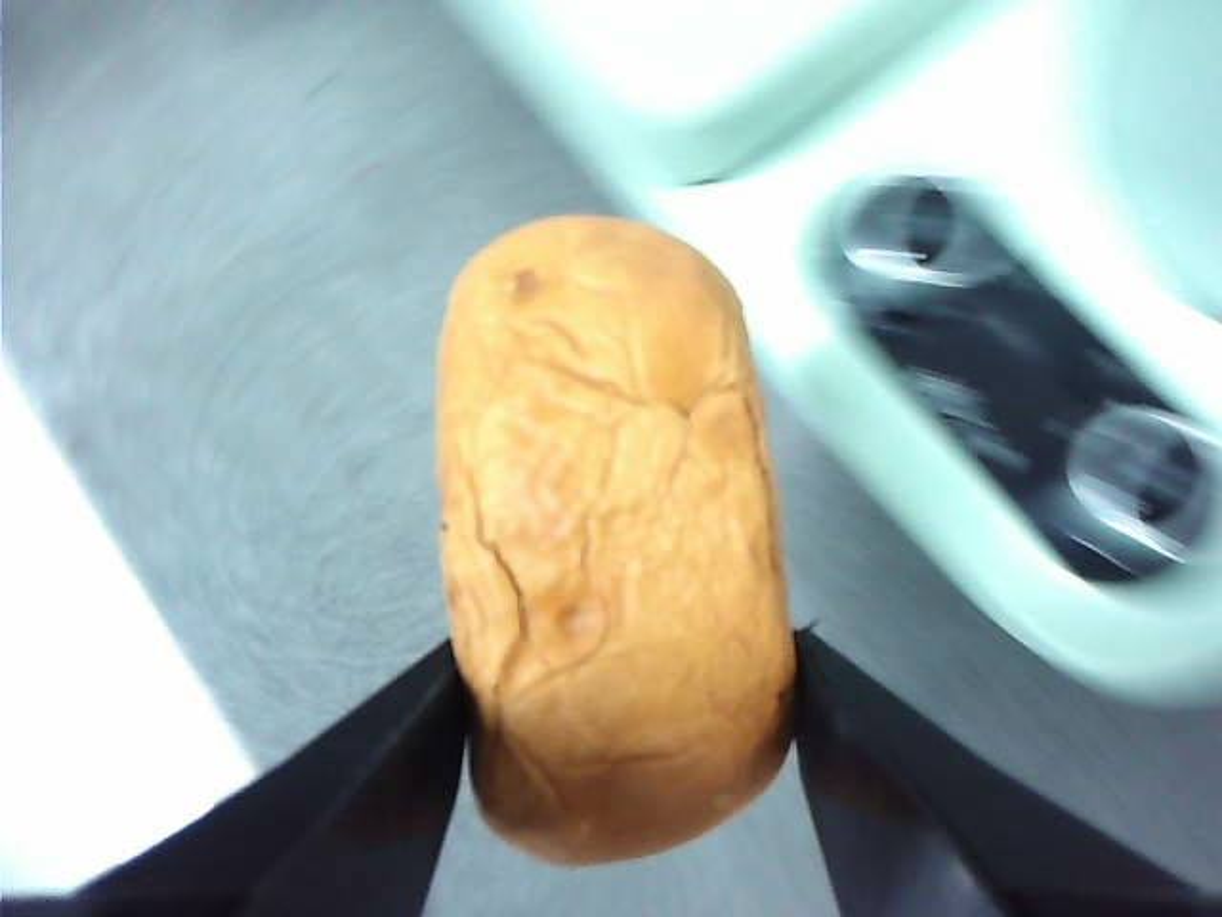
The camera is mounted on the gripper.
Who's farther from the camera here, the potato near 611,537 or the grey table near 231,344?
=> The grey table is further away.
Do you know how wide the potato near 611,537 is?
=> Probably around 4.1 cm.
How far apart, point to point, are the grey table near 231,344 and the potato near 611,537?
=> Approximately 26.5 cm.
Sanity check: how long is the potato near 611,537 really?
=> Roughly 8.0 cm at its longest.
